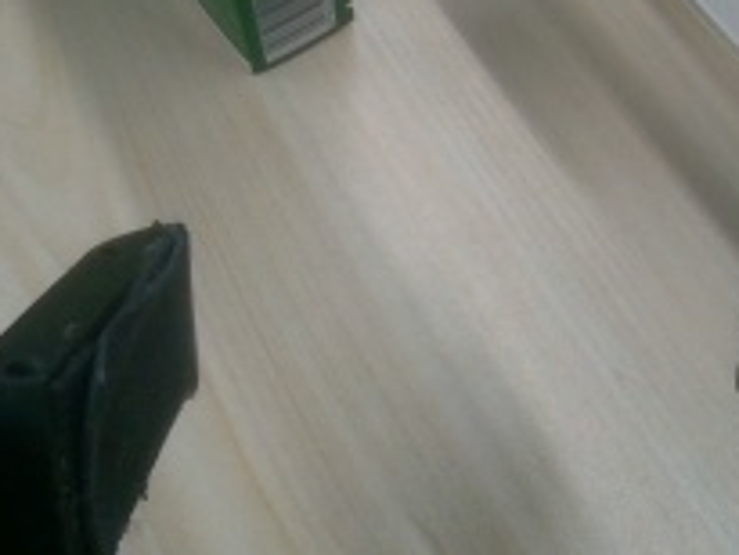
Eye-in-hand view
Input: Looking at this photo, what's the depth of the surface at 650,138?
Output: about 6.8in
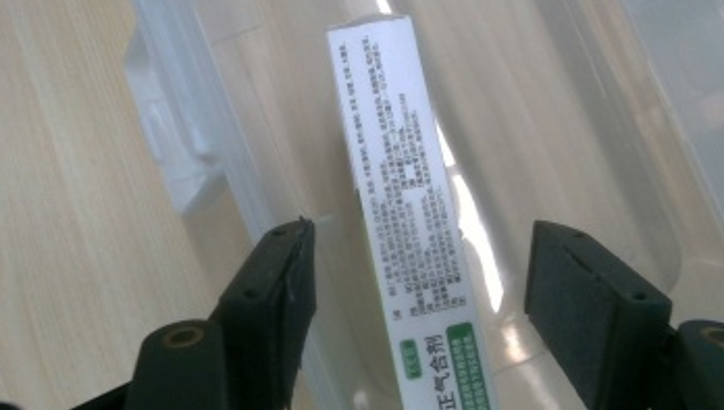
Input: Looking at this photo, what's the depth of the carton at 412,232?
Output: about 5.2in
